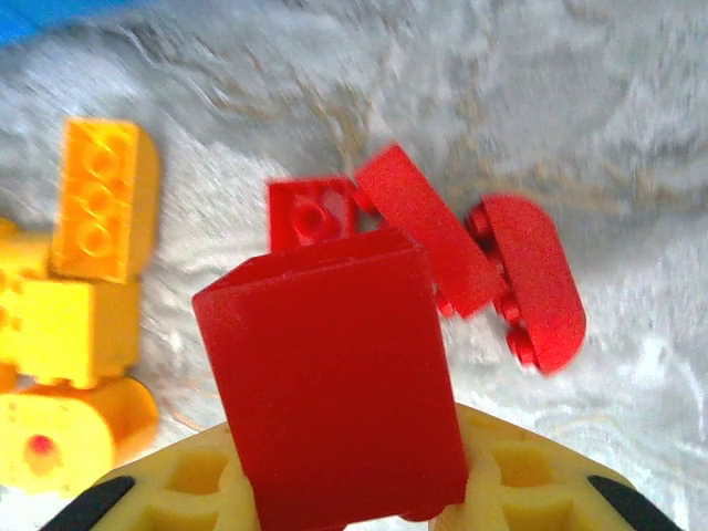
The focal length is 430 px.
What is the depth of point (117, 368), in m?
0.183
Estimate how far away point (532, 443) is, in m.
0.072
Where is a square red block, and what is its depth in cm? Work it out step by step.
Pixel: (311, 210)
Edges: (269, 216), (356, 209)
Size in the image = √((356 - 269)² + (216 - 209)²) = 87 px
Physical size ≈ 3.3 cm
Depth = focal length × physical size / size in the image = 430 × 3.3 / 87 = 16.3 cm
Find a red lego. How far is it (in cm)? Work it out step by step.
Pixel: (323, 340)
Edges: (226, 412), (446, 362)
Size in the image = √((446 - 226)² + (412 - 362)²) = 226 px
Physical size ≈ 3.3 cm
Depth = focal length × physical size / size in the image = 430 × 3.3 / 226 = 6.3 cm
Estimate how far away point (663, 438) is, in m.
0.166
